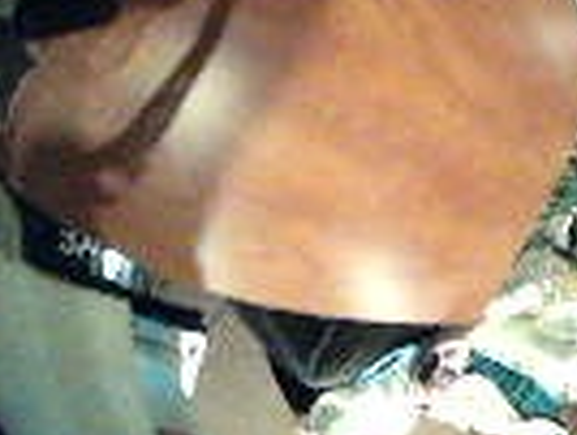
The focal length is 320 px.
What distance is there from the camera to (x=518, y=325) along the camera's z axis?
83.3 centimetres

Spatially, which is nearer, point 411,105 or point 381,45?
point 381,45

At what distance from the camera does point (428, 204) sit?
40.0 centimetres

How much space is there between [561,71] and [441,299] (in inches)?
17.38

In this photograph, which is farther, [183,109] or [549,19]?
[549,19]

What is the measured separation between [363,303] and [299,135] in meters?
0.25

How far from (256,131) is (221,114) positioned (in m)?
0.03

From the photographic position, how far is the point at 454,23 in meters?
0.28

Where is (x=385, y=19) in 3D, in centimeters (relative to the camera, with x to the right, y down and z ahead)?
(7.8, -18.3, 26.2)

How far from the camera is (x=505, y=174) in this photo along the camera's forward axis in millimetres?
424

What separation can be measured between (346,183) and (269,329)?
60.7 centimetres

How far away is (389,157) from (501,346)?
78.1cm

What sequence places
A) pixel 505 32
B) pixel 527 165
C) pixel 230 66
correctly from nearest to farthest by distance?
pixel 230 66
pixel 505 32
pixel 527 165

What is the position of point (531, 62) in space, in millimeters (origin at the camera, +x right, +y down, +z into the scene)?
(331, -205, 330)

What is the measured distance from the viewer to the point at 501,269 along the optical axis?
54.5 centimetres

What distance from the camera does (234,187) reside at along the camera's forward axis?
1.047 feet

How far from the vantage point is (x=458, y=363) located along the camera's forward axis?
0.85m

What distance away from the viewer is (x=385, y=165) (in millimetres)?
349

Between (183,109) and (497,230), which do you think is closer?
(183,109)

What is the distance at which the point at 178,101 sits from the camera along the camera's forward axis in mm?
268

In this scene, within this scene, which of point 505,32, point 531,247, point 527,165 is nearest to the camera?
point 505,32

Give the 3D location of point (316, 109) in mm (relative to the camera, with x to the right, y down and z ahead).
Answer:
(22, -96, 297)

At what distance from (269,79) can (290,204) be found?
0.401 feet
